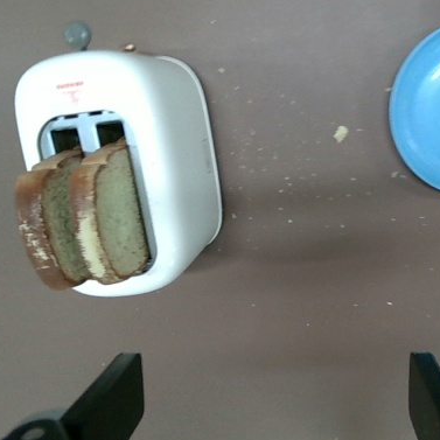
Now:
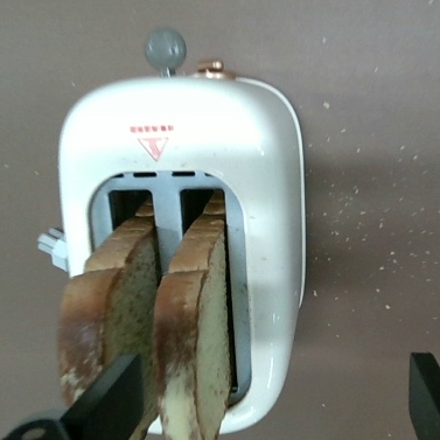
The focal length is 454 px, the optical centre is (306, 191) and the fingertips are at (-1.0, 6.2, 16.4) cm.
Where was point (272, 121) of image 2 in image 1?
[150, 72]
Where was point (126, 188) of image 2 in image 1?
[61, 128]
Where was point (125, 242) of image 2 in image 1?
[58, 156]
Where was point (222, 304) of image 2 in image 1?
[130, 197]
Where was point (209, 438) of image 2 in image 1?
[118, 268]
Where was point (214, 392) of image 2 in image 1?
[123, 246]
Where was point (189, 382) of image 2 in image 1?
[92, 222]
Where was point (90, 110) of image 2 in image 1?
[30, 78]
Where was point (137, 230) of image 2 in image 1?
[69, 153]
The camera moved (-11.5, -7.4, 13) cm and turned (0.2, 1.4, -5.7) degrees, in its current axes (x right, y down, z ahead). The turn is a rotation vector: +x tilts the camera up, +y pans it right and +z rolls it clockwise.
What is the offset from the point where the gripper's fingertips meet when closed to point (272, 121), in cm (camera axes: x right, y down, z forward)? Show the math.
Match in image 1: (150, 72)
Lens distortion: small
With the camera's turn undone = (150, 72) rotated by (-0.2, -1.4, 5.7) degrees = (150, 57)
Shift in x = 150 − 272 = -122 px
Pixels from centre = 150 − 306 = -156 px
Depth = (focal length × move right − pixels from centre × move ahead) ÷ shift = (454 × (-11.5) − (-156) × 13) ÷ (-122) = (-5221 − (-2028)) ÷ (-122) = -3193 ÷ (-122) = 26.2 cm
Right of the camera = (x − centre x) × depth ÷ focal length = (272 − 306) × 26.2 ÷ 454 = -2.0 cm
Down from the camera = (y − centre y) × depth ÷ focal length = (121 − 191) × 26.2 ÷ 454 = -4.0 cm
From the fingertips = (right, down, depth) − fingertips = (-2.0, -4.0, 26.2) − (-1.0, 6.2, 16.4) = (-1.0, -10.2, 9.8) cm
Between the fingers? no
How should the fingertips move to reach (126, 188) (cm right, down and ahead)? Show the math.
Match in image 1: (61, 128)
Lens distortion: small
With the camera's turn undone = (61, 128) rotated by (-0.2, -1.4, 5.7) degrees = (54, 104)
Shift in y = 104 − 188 = -84 px
Pixels from centre = 104 − 191 = -87 px
Depth = (focal length × move down − pixels from centre × move ahead) ÷ shift = (454 × (-7.4) − (-87) × 13) ÷ (-84) = (-3359.6 − (-1131)) ÷ (-84) = -2228.6 ÷ (-84) = 26.5 cm
Right of the camera = (x − centre x) × depth ÷ focal length = (126 − 306) × 26.5 ÷ 454 = -10.5 cm
Down from the camera = (y − centre y) × depth ÷ focal length = (188 − 191) × 26.5 ÷ 454 = -0.2 cm
From the fingertips = (right, down, depth) − fingertips = (-10.5, -0.2, 26.5) − (-1.0, 6.2, 16.4) = (-9.5, -6.4, 10.1) cm
Between the fingers? no
